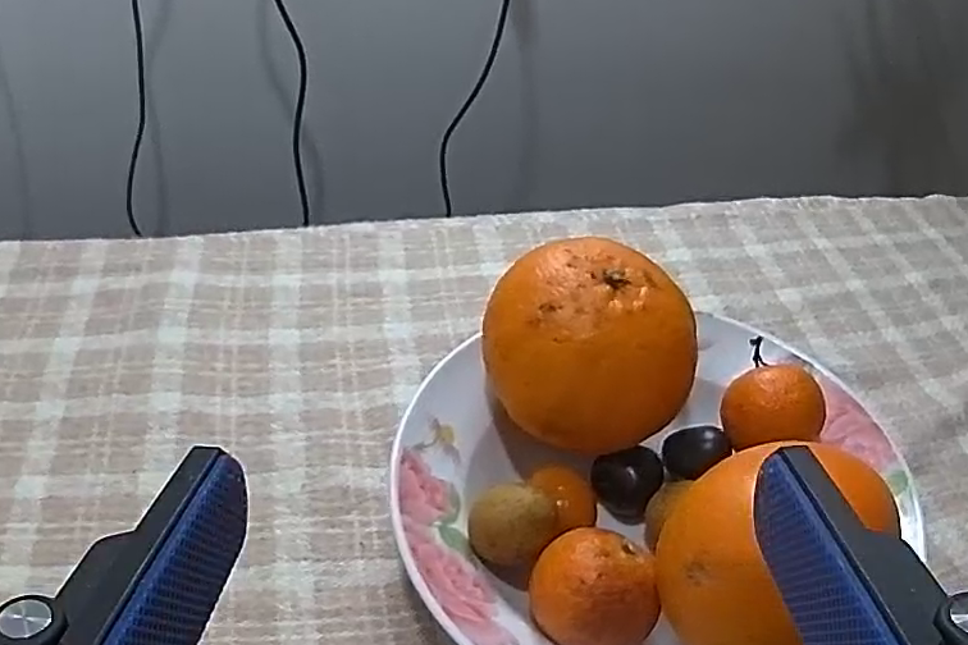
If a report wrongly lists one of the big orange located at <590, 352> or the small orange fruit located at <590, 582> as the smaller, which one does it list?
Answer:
The big orange.
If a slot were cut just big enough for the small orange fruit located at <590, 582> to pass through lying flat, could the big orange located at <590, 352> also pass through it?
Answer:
No.
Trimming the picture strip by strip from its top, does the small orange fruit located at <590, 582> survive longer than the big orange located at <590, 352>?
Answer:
Yes.
